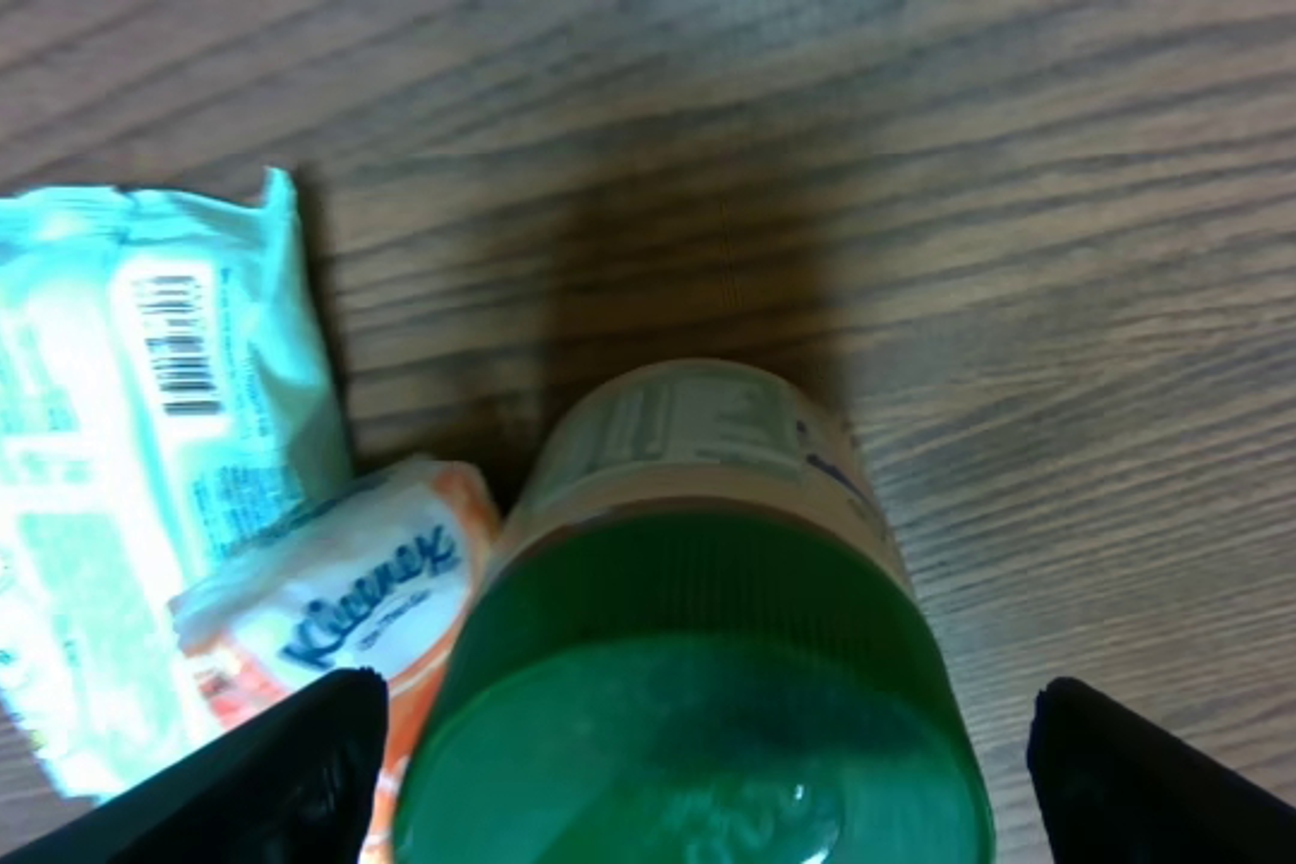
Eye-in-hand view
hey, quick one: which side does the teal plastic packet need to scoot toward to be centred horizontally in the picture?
Right.
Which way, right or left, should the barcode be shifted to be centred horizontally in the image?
Right.
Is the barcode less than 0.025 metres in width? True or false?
True.
